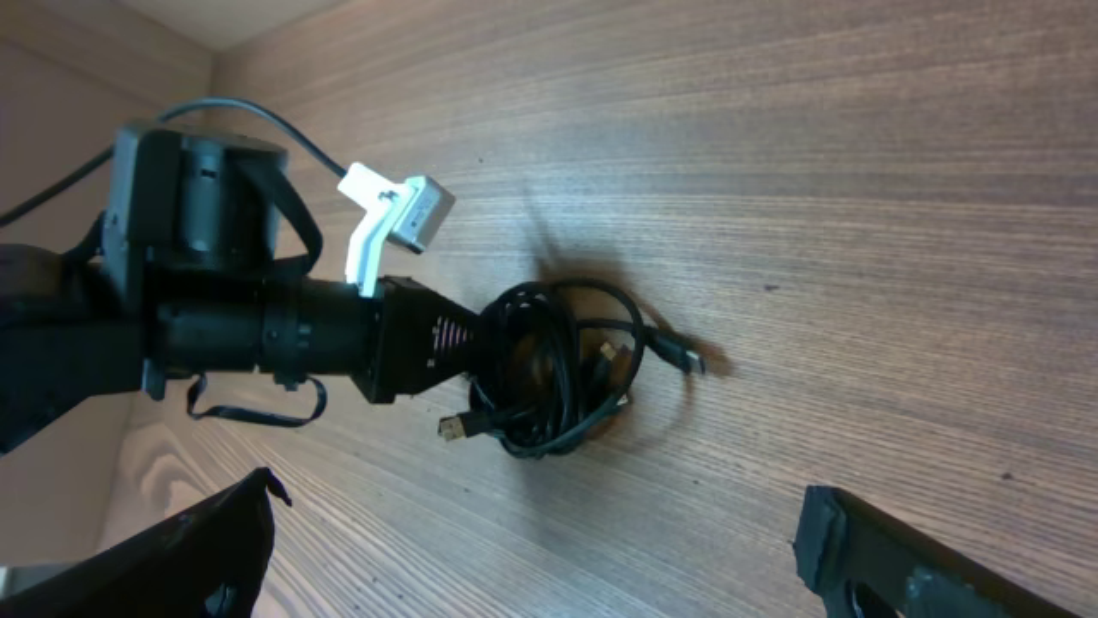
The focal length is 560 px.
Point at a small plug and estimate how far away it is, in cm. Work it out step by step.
Location: (673, 349)
Opposite edges: (647, 332), (705, 368)
Size in pixels = √((705 - 647)² + (368 - 332)²) = 68 px
Real size ≈ 3.9 cm
Distance from the camera = focal length × real size / size in pixels = 560 × 3.9 / 68 = 32.1 cm
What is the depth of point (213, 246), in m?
0.251
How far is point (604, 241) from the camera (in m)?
0.364
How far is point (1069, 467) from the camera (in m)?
0.215
